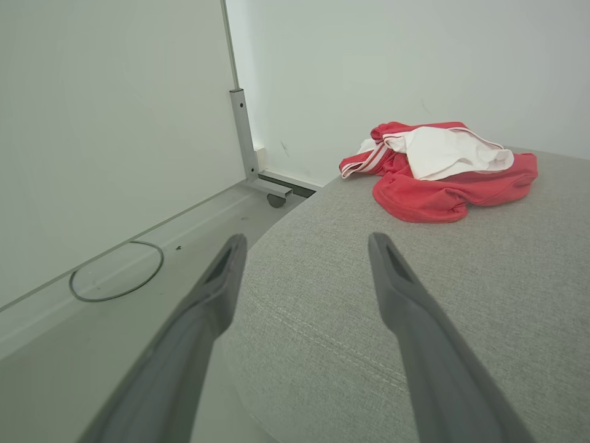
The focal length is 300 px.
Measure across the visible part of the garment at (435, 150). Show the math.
Real size ~ 20.5 cm
Endpoints: (360, 150), (511, 152)
Size in pixels = sqrt((511 - 360)**2 + (152 - 150)**2) = 151 px
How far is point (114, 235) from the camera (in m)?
0.726
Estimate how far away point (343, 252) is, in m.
0.308
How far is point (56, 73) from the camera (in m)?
0.548
